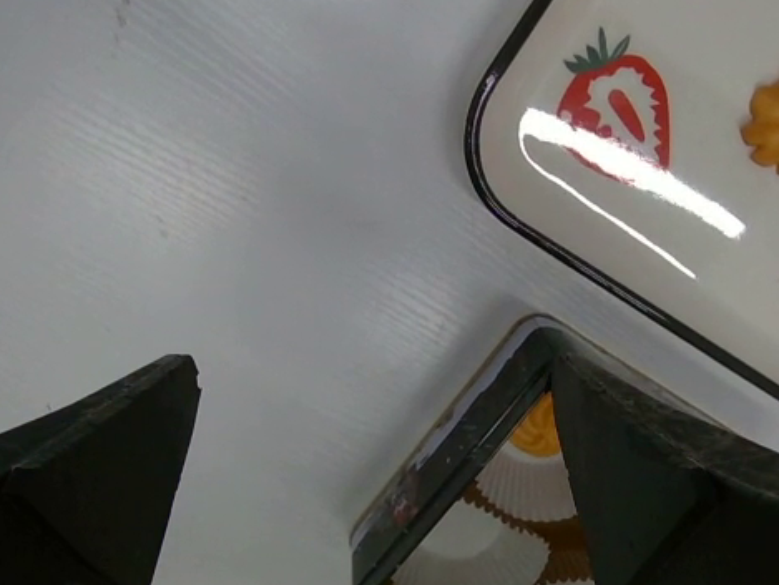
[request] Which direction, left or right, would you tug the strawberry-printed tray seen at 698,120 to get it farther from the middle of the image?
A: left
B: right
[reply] B: right
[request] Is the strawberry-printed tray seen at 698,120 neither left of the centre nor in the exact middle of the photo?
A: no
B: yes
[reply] B: yes
